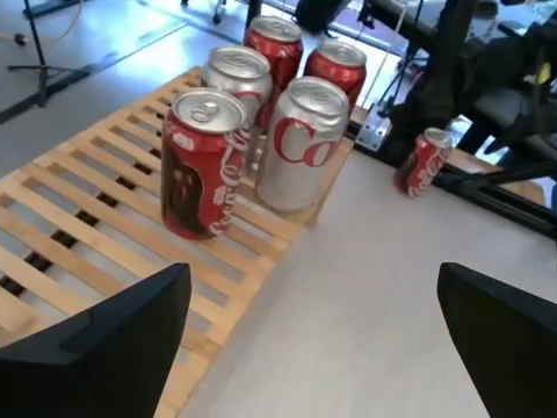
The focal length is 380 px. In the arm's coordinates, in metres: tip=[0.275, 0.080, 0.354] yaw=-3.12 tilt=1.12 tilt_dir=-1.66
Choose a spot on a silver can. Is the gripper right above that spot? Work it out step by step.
Silver can: at (238, 67)
Where the gripper would land: below the image
Error right in the image ~ -0.030 m
Error up in the image ~ 0.245 m
Image right, in the arm's axes = (cos(yaw), sin(yaw)) = (cos(-3.12), sin(-3.12)) = (-1.000, -0.022)
Image up, in the arm's axes = (-sin(yaw), cos(yaw)) = (0.022, -1.000)
Move = error right * image right + error up * image up = -0.030 * (-1.000, -0.022) + 0.245 * (0.022, -1.000) = (0.035, -0.244) m
New position = tip + move = (0.275, 0.080) + (0.035, -0.244) = (0.310, -0.164) m
Length of the move = sqrt(0.035**2 + (-0.244)**2) = 0.246 m
Lined up (within 0.02 m)? 0.246 >= 0.02, so no
